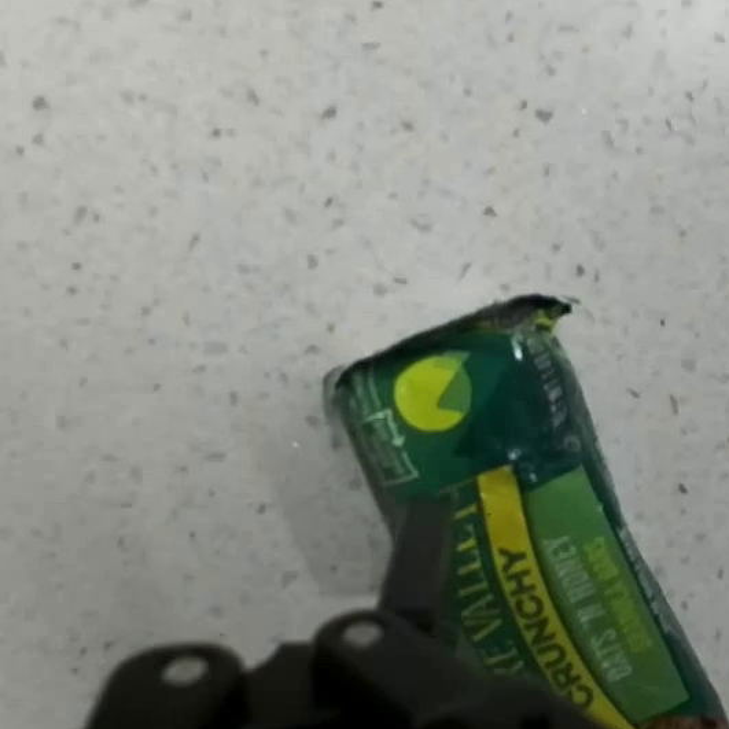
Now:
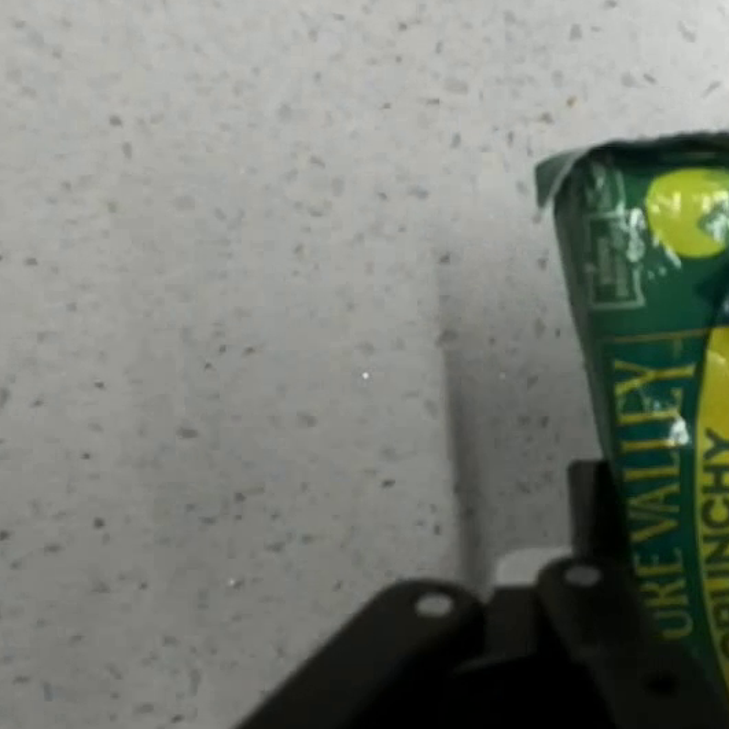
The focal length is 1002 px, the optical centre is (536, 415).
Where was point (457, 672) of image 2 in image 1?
on the gripper
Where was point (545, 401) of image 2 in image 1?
hidden
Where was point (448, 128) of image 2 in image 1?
[221, 389]
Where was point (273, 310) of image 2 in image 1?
[119, 604]
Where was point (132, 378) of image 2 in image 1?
[13, 702]
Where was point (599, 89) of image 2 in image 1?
[354, 307]
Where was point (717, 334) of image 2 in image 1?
moved
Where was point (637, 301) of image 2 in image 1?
moved
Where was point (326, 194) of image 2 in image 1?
[129, 485]
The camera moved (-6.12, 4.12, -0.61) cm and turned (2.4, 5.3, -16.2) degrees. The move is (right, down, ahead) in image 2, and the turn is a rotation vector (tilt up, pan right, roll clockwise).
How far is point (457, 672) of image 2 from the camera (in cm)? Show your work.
In image 1: it moves with the camera, so can't triangulate
Estimated depth ≈ 11.5 cm
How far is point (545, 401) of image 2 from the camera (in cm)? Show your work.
In image 1: hidden, so can't triangulate
Estimated depth ≈ 21.5 cm
